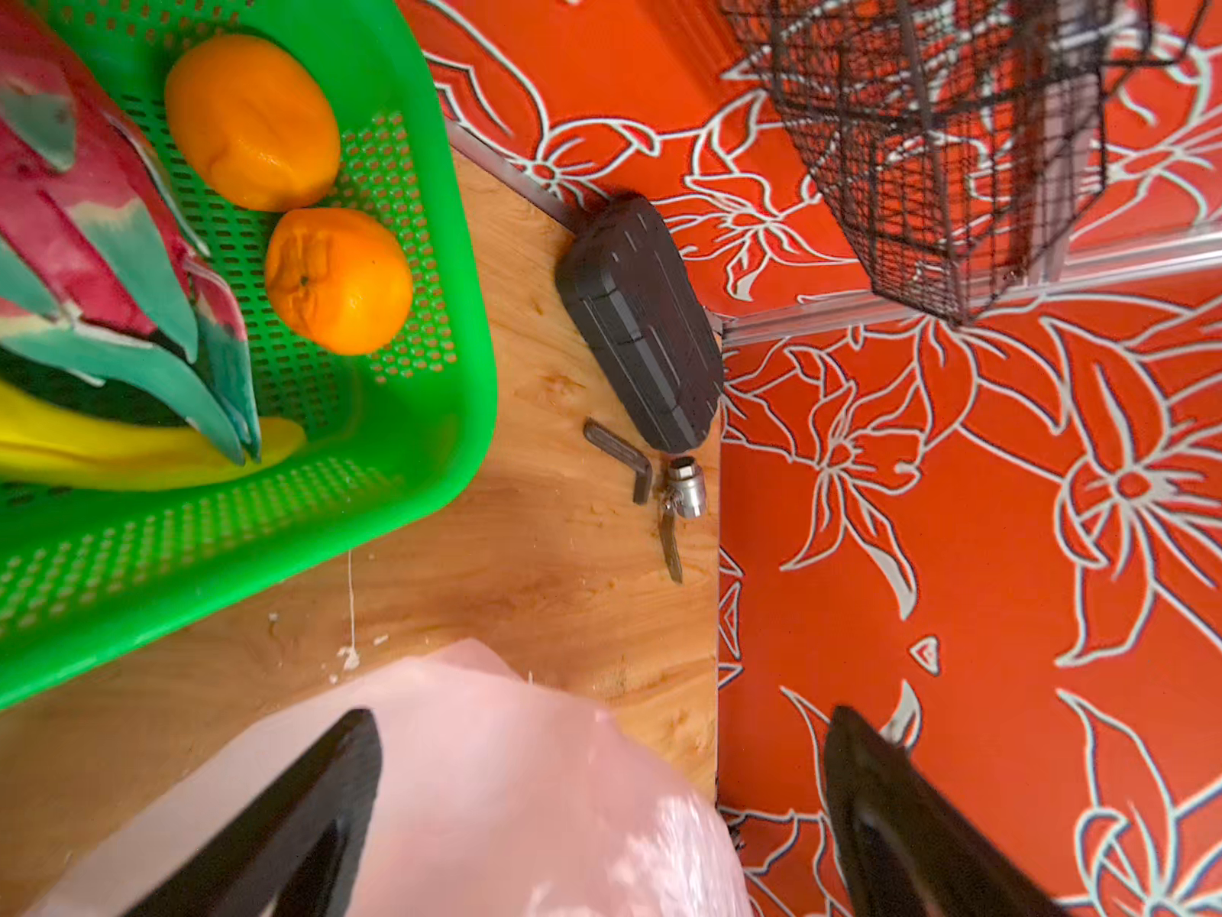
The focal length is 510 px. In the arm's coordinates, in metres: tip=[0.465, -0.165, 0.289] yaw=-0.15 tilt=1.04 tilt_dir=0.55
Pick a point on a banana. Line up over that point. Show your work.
Banana: at (52, 429)
Where the gripper would land: (163, 596)
Offset right in the image ≈ -0.049 m
Offset up in the image ≈ 0.070 m
Image right, in the arm's axes = (cos(yaw), sin(yaw)) = (cos(-0.15), sin(-0.15)) = (0.989, -0.149)
Image up, in the arm's axes = (-sin(yaw), cos(yaw)) = (0.149, 0.989)
Move = offset right × image right + offset up × image up = -0.049 × (0.989, -0.149) + 0.070 × (0.149, 0.989) = (-0.038, 0.077) m
New position = tip + move = (0.465, -0.165) + (-0.038, 0.077) = (0.427, -0.088) m
Length of the move = √((-0.038)² + 0.077²) = 0.086 m
Lined up to begin with (within 0.02 m)? 0.086 ≥ 0.02, so no
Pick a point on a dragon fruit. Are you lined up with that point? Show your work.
Dragon fruit: at (34, 199)
Where the gripper would land: (163, 596)
Offset right in the image ≈ -0.065 m
Offset up in the image ≈ 0.133 m
Image right, in the arm's axes = (cos(yaw), sin(yaw)) = (cos(-0.15), sin(-0.15)) = (0.989, -0.149)
Image up, in the arm's axes = (-sin(yaw), cos(yaw)) = (0.149, 0.989)
Move = offset right × image right + offset up × image up = -0.065 × (0.989, -0.149) + 0.133 × (0.149, 0.989) = (-0.044, 0.141) m
New position = tip + move = (0.465, -0.165) + (-0.044, 0.141) = (0.421, -0.024) m
Length of the move = √((-0.044)² + 0.141²) = 0.148 m
Lined up (within 0.02 m)? 0.148 ≥ 0.02, so no
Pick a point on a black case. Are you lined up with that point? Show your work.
Black case: at (638, 325)
Where the gripper would land: (163, 596)
Offset right in the image ≈ 0.322 m
Offset up in the image ≈ 0.201 m
Image right, in the arm's axes = (cos(yaw), sin(yaw)) = (cos(-0.15), sin(-0.15)) = (0.989, -0.149)
Image up, in the arm's axes = (-sin(yaw), cos(yaw)) = (0.149, 0.989)
Move = offset right × image right + offset up × image up = 0.322 × (0.989, -0.149) + 0.201 × (0.149, 0.989) = (0.348, 0.151) m
New position = tip + move = (0.465, -0.165) + (0.348, 0.151) = (0.813, -0.014) m
Length of the move = √(0.348² + 0.151²) = 0.379 m
Lined up (within 0.02 m)? 0.379 ≥ 0.02, so no
